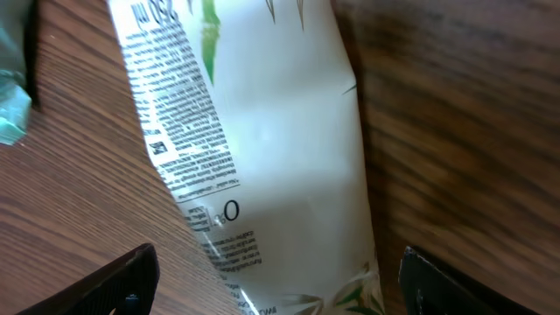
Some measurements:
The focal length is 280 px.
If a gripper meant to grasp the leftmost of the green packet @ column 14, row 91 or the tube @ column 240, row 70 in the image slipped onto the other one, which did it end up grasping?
the tube
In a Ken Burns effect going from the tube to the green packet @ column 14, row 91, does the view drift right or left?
left
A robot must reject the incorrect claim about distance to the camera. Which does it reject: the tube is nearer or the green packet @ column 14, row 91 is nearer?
the green packet is nearer
